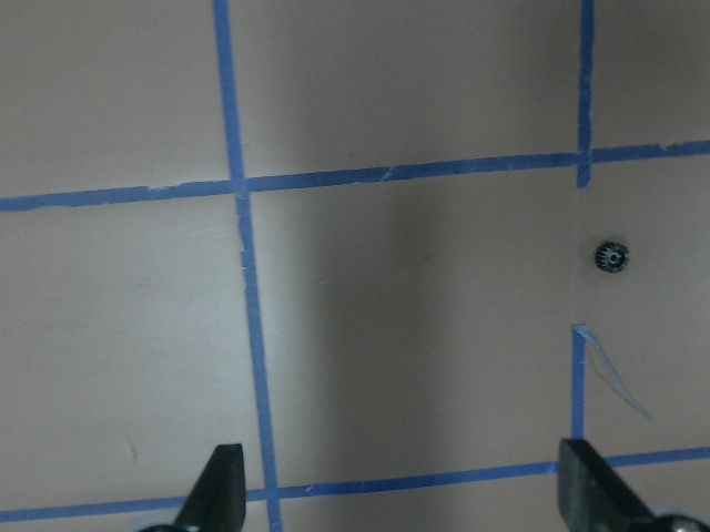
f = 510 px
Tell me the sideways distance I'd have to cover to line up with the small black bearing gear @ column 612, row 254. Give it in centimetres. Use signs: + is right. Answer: +17.1
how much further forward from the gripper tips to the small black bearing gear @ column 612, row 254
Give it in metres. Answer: 0.220
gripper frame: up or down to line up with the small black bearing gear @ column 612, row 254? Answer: up
